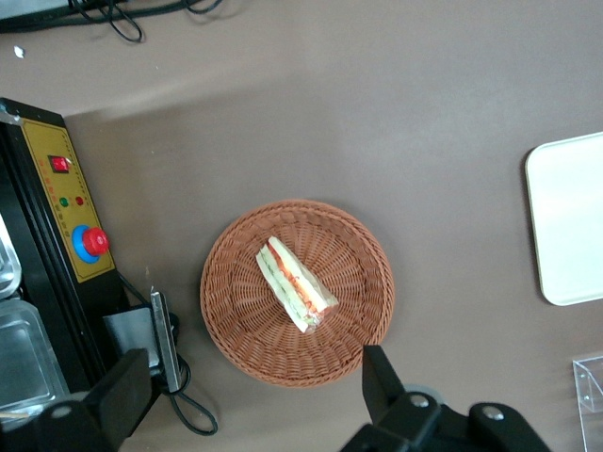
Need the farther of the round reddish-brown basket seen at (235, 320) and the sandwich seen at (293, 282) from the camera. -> The round reddish-brown basket.
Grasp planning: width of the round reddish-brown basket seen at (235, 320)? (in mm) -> 293 mm.
